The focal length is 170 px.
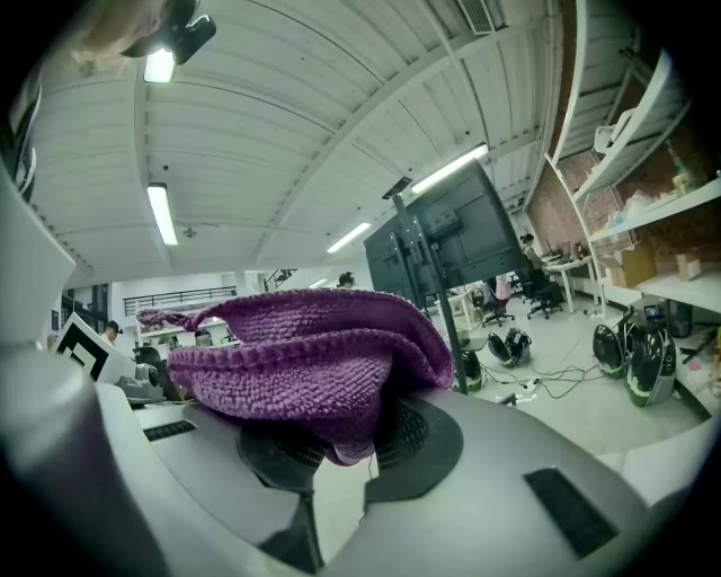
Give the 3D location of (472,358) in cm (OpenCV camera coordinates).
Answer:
(103.1, 64.5, 127.4)

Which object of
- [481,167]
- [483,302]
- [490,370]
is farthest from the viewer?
[483,302]

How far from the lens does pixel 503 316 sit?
262.6 cm

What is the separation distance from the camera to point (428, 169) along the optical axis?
2.36 m

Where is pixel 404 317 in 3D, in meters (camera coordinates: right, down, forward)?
(0.024, 0.016, 0.083)

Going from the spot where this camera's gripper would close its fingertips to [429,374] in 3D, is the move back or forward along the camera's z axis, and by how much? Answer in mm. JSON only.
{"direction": "back", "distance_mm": 27}

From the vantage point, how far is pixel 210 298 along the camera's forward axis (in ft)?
10.78

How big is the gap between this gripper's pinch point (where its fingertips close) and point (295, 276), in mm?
5301

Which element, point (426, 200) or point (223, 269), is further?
point (223, 269)

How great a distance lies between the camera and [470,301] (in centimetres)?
308.0

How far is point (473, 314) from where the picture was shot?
10.137ft

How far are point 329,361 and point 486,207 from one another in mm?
1075

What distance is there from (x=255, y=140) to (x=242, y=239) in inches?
81.17

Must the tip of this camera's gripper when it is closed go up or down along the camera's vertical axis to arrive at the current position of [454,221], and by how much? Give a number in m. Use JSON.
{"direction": "up", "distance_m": 0.409}

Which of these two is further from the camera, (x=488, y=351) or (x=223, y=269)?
(x=223, y=269)

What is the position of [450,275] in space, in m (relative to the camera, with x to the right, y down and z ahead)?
(0.559, -0.065, 0.942)

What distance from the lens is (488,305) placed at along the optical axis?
2.72m

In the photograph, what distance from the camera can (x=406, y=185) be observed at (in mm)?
1102

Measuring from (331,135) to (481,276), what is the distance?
6.521ft

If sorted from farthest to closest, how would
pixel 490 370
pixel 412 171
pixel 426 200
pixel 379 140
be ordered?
pixel 412 171 → pixel 379 140 → pixel 490 370 → pixel 426 200

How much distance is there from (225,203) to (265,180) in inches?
26.89

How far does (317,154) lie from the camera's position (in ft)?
5.62

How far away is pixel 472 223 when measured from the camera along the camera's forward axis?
81.0 centimetres

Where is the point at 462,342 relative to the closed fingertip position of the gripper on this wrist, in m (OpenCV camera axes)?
(0.668, 0.294, 0.829)

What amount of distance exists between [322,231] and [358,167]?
5.566 feet

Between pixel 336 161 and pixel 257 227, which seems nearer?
pixel 336 161

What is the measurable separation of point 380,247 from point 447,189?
2.372 ft
